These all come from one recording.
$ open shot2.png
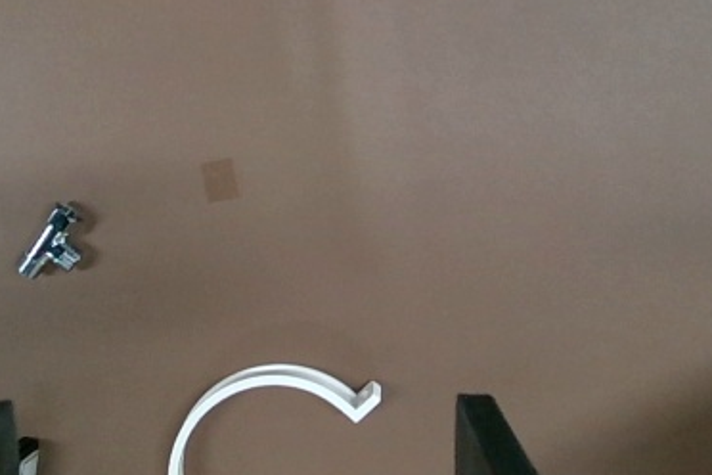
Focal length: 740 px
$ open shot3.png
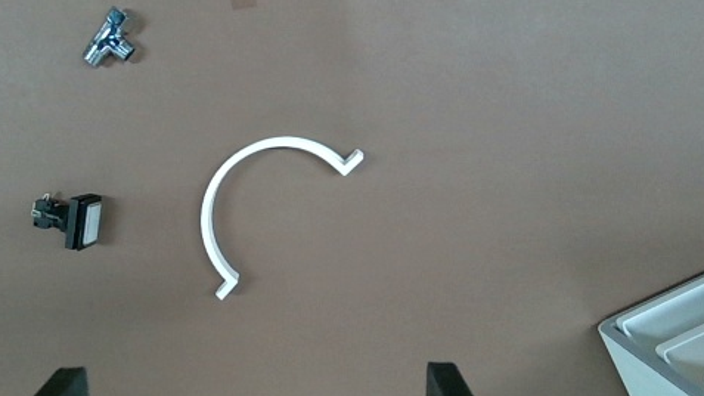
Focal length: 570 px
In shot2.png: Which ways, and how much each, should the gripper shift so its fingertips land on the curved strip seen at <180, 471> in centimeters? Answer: 6.9 centimeters left; 22.3 centimeters down; 36.4 centimeters forward
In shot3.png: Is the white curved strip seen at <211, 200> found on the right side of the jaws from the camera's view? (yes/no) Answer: no
